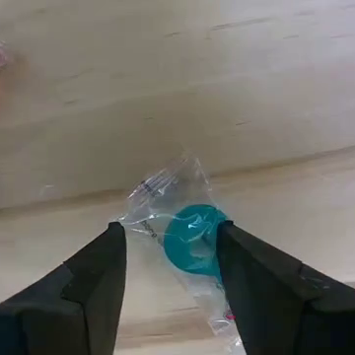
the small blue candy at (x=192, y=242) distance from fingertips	0.7 cm.
